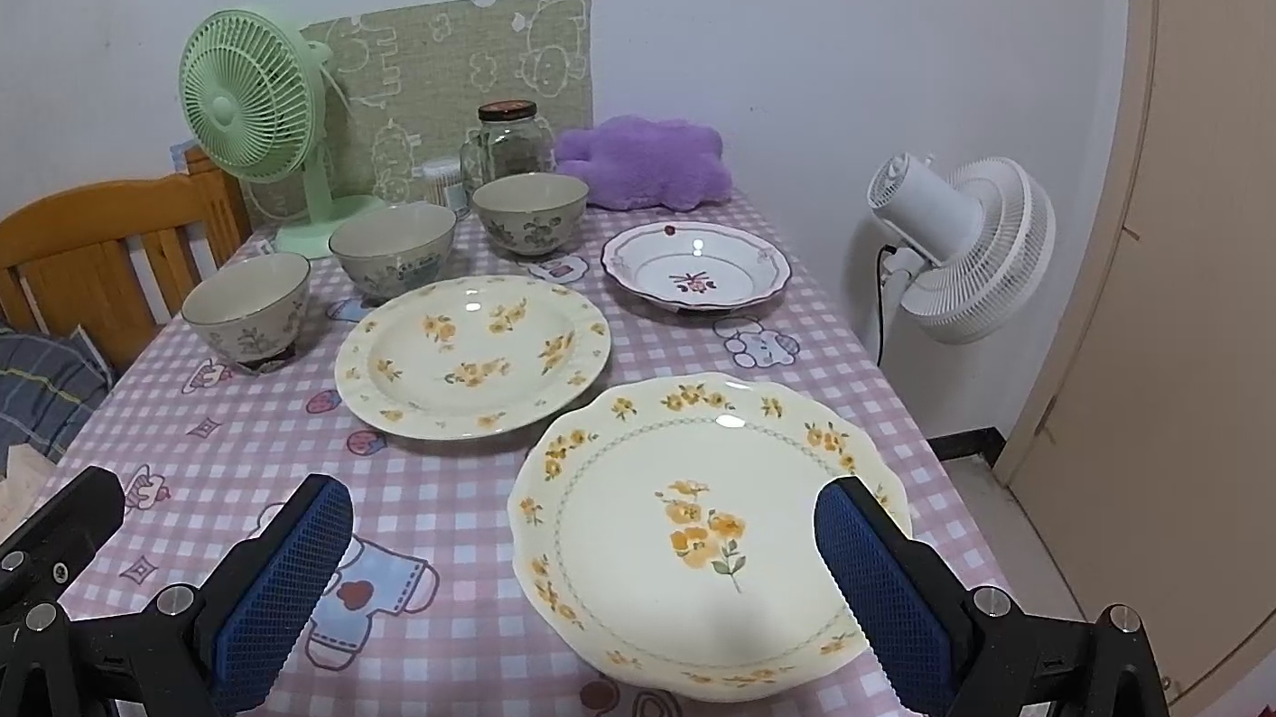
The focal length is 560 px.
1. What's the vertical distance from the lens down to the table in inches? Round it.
about 10 inches
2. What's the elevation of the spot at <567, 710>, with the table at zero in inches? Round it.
about 0 inches
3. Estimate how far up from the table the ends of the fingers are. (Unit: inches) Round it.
about 6 inches
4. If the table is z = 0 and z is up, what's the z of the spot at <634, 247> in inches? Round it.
about 1 inch
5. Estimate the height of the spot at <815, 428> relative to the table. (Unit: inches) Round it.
about 1 inch
